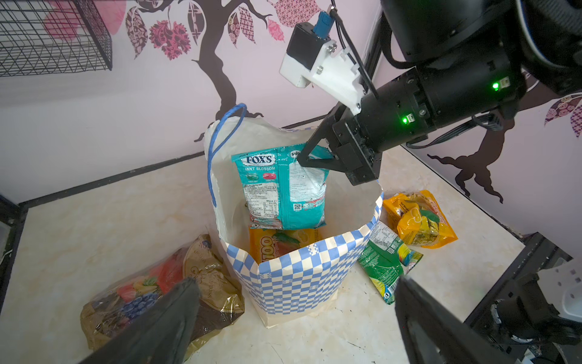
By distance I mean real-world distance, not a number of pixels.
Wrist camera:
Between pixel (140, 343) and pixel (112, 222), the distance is 59.6 cm.
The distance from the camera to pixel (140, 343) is 6.2 cm.
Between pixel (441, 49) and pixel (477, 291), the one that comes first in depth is pixel (441, 49).
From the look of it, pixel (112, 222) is 50.2 cm from the camera.
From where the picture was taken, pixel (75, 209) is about 51.4 cm away.
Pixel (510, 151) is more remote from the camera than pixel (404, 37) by 43.9 cm.
